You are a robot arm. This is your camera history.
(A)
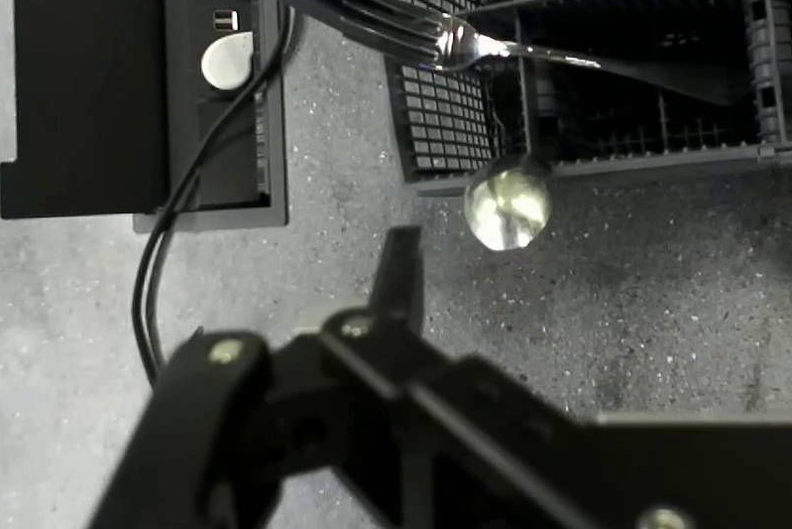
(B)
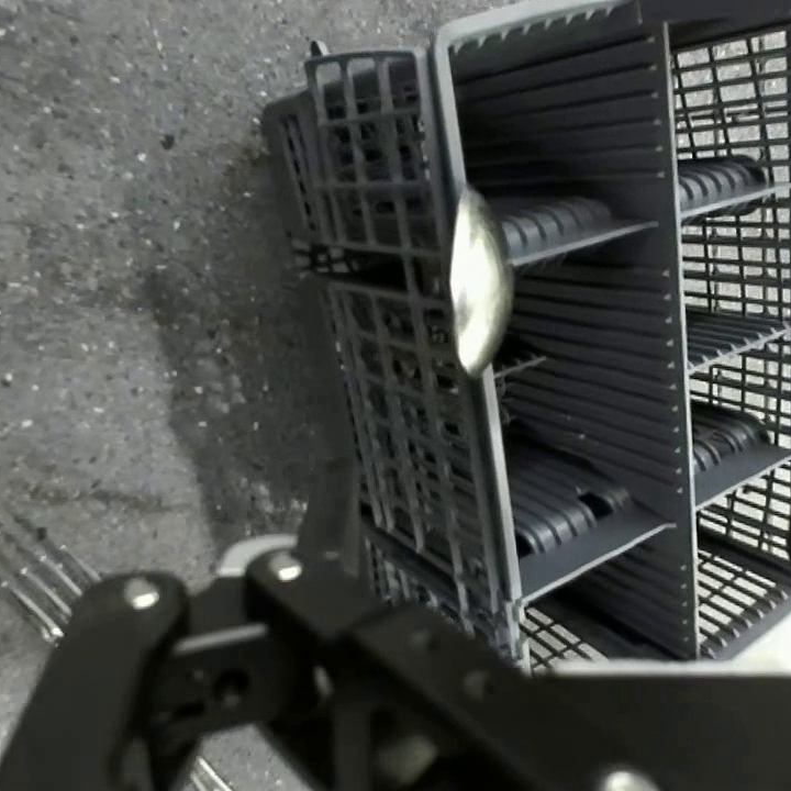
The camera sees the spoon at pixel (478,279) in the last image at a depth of 17 cm.
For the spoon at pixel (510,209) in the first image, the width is 4 cm.
